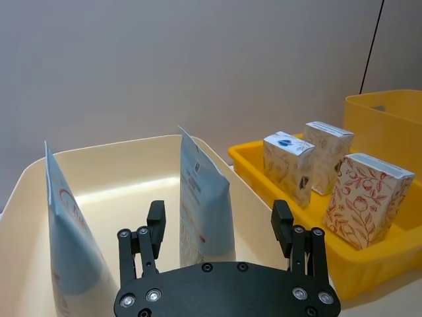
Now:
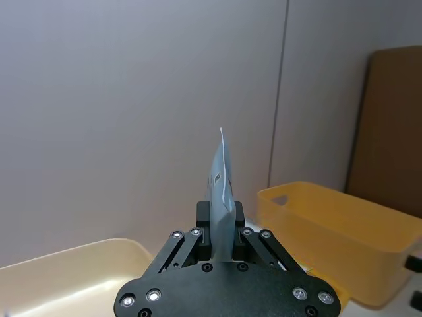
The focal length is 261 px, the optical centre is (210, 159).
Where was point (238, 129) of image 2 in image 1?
[326, 7]
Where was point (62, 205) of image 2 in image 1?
[118, 91]
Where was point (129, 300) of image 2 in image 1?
on the gripper
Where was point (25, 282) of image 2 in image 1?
[92, 167]
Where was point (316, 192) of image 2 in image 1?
out of view
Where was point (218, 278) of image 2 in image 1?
on the gripper
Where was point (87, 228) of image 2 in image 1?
[146, 121]
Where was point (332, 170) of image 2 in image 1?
out of view
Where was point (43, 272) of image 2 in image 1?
[106, 160]
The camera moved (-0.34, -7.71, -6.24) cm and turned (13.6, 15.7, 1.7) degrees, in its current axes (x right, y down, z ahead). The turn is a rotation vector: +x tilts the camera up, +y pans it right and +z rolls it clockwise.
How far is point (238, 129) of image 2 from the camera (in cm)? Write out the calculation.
In image 1: (326, 7)
Lens distortion: small
Corrected for the turn = (326, 7) rotated by (-13.6, -15.7, -1.7) degrees = (238, 87)
Parallax in y = 87 - 129 = -42 px
Pixels from centre = 87 - 159 = -72 px
Depth = (focal length · move down - pixels from centre · move ahead) / parallax = (261 · (-7.71) - (-72) · (-6.24)) / (-42) = (-2012.31 - 449.28) / (-42) = -2461.59 / (-42) = 58.6 cm
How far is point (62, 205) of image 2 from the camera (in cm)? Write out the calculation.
In image 1: (118, 91)
Lens distortion: small
Corrected for the turn = (118, 91) rotated by (-13.6, -15.7, -1.7) degrees = (30, 154)
Parallax in y = 154 - 205 = -51 px
Pixels from centre = 154 - 159 = -5 px
Depth = (focal length · move down - pixels from centre · move ahead) / parallax = (261 · (-7.71) - (-5) · (-6.24)) / (-51) = (-2012.31 - 31.2) / (-51) = -2043.51 / (-51) = 40.1 cm
